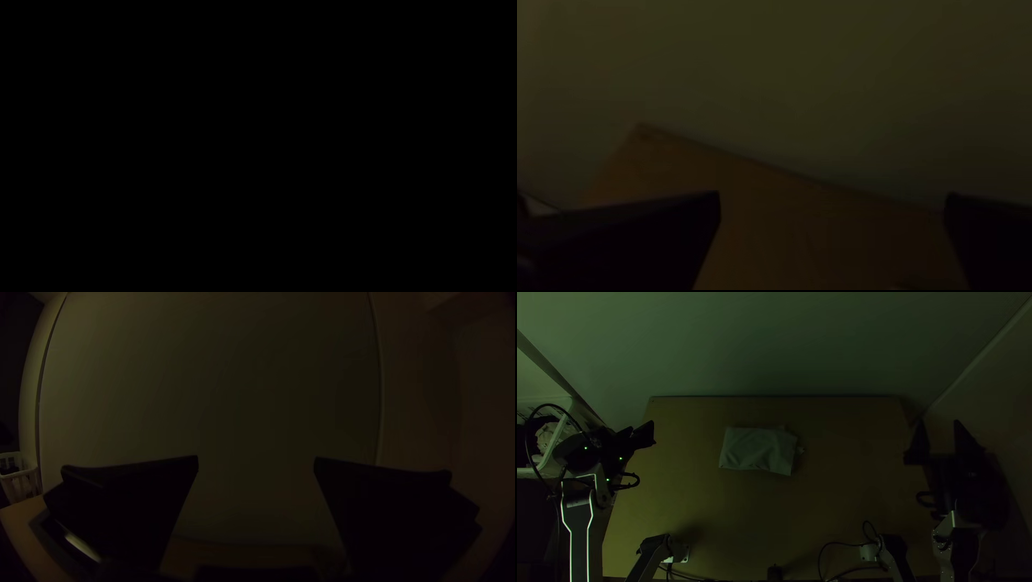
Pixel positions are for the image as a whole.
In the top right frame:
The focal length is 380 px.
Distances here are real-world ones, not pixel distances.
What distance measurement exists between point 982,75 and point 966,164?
0.543 ft

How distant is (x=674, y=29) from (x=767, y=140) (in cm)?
22.1

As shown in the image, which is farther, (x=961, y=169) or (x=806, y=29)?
(x=961, y=169)

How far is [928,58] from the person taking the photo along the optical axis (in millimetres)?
483

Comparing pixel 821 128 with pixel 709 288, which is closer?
pixel 709 288

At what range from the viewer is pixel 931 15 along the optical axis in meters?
0.446

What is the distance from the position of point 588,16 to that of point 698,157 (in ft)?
0.938

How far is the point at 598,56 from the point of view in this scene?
21.96 inches

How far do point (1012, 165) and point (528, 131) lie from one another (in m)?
0.949

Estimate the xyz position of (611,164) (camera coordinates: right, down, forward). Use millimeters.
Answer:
(-248, 33, 537)

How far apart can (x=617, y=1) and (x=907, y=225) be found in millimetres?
571

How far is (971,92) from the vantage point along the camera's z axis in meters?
0.501

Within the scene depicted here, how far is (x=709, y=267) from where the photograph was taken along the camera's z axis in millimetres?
451

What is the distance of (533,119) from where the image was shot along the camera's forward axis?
666 millimetres

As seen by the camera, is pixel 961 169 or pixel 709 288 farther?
pixel 961 169

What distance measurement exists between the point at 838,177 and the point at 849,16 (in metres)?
0.272

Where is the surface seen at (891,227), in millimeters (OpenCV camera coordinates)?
(183, 134, 577)

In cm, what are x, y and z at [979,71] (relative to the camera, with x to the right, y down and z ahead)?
(29.2, -10.1, 47.9)

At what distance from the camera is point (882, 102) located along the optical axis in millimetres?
532

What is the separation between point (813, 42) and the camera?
1.626ft

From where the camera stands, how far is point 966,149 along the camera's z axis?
0.560 meters
